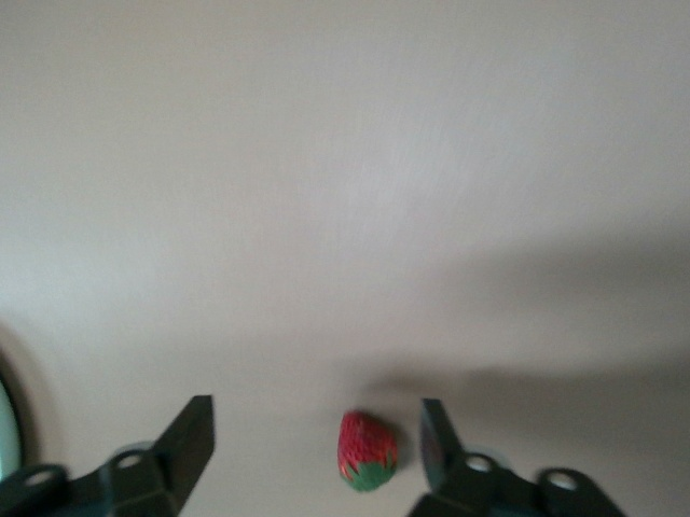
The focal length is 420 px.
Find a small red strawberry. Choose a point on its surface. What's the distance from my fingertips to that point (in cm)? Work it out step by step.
Where the fingertips would meet: at (320, 411), depth ~ 16.4 cm
Small red strawberry: at (368, 449), depth ~ 20.7 cm
Ahead = object depth - fingertip depth = 20.7 - 16.4 = 4.3 cm
Right of the fingertips ~ 2.1 cm
Down from the fingertips ~ 3.5 cm
Total distance = sqrt(ahead**2 + right**2 + down**2) = sqrt(4.3**2 + 2.1**2 + 3.5**2) = 5.9 cm
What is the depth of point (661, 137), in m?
0.161
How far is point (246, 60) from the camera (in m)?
0.227
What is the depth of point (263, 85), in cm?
22.5
